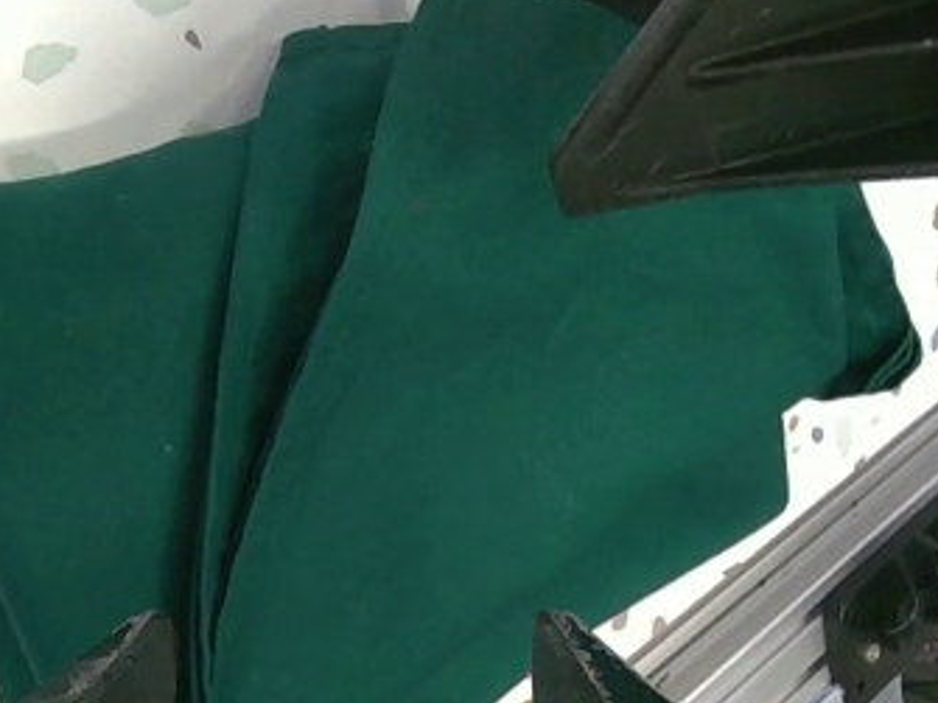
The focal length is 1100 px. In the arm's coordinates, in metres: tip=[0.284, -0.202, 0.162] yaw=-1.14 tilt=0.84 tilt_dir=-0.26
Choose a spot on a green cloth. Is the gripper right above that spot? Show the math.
Green cloth: pixel (295, 379)
Spot straight below the gripper: (82, 463)
Error right in the image ~ 0.049 m
Error up in the image ~ 0.014 m
Image right, in the arm's axes = (cos(yaw), sin(yaw)) = (cos(-1.14), sin(-1.14)) = (0.418, -0.909)
Image up, in the arm's axes = (-sin(yaw), cos(yaw)) = (0.909, 0.418)
Move = error right * image right + error up * image up = 0.049 * (0.418, -0.909) + 0.014 * (0.909, 0.418) = (0.033, -0.039) m
Goal = tip + move = (0.284, -0.202) + (0.033, -0.039) = (0.317, -0.241) m
Distance to move = sqrt(0.033**2 + (-0.039)**2) = 0.051 m
Lined up (within 0.02 m)? 0.051 >= 0.02, so no
